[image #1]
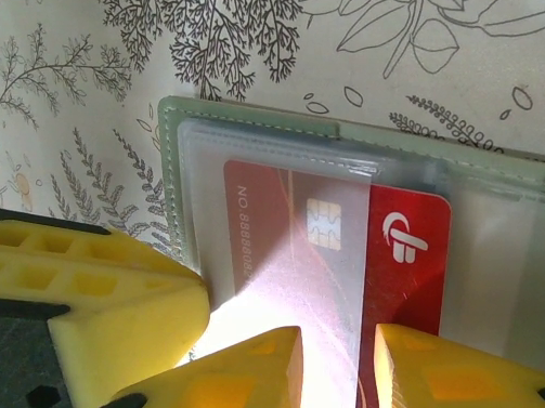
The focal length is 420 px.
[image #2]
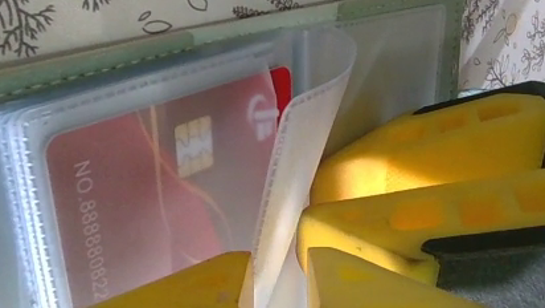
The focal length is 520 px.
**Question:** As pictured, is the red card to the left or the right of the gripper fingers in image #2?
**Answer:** left

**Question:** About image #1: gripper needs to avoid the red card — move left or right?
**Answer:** left

